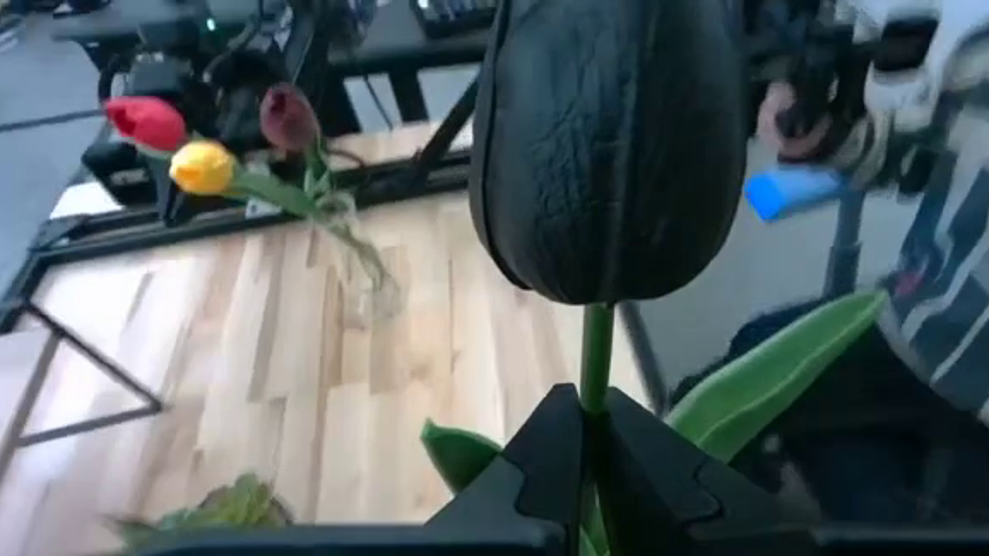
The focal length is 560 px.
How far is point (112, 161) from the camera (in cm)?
49.6
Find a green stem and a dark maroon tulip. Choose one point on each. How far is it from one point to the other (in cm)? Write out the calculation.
Green stem: pixel (598, 324), depth ≈ 9.3 cm
Dark maroon tulip: pixel (286, 117), depth ≈ 37.2 cm
Offset across the image ≈ 22.4 cm
Depth offset = 37.2 − 9.3 = 27.9 cm
Total distance = √(offset across the image² + depth offset²) = √(22.4² + 27.9²) = 35.8 cm
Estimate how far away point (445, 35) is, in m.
0.968
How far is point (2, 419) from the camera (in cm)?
41.8
